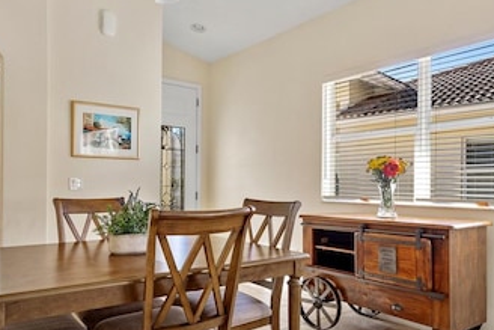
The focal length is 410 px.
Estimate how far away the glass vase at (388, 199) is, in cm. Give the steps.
Edge pixels: (387, 180), (387, 218)
Real size ~ 28.6 cm
Size in pixels = 218 - 180 = 38 px
Distance = focal length * real size / size in pixels = 410 * 28.6 / 38 = 308.6 cm
